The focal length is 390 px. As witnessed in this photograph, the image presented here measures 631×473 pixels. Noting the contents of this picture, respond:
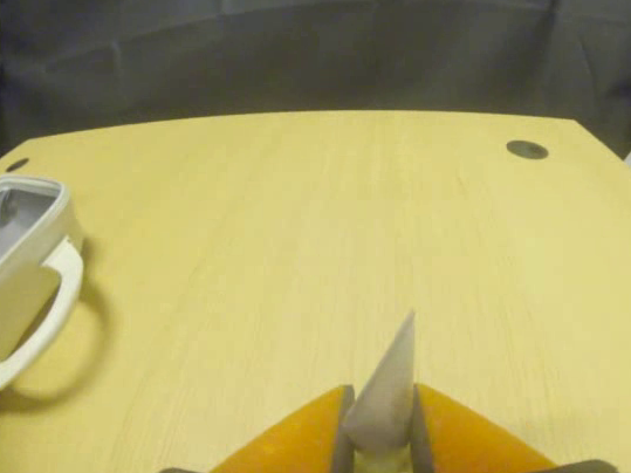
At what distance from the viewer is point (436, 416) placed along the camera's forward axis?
0.112m

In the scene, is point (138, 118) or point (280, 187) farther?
point (138, 118)

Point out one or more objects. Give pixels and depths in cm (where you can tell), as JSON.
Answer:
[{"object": "table", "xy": [388, 210], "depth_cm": 32.8}, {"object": "small grey-white tube", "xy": [392, 368]}]

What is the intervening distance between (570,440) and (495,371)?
2.70 inches

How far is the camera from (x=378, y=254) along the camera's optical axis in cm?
28.3

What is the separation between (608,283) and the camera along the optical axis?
21.8cm

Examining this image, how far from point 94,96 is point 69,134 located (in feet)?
0.478

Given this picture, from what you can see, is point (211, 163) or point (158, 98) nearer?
point (211, 163)

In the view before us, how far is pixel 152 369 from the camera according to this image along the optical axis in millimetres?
219

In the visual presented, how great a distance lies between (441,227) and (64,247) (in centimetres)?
32.0

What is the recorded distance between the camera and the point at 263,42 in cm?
63.6

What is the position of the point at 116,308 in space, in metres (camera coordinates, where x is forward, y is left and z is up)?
(0.265, 0.161, -0.065)

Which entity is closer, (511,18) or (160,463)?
(160,463)

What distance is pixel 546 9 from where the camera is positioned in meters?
0.474

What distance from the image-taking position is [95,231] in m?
0.352

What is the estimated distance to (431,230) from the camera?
0.299 m

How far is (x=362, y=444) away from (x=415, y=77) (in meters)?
0.687

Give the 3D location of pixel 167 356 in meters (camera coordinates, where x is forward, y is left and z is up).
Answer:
(0.227, 0.102, -0.091)
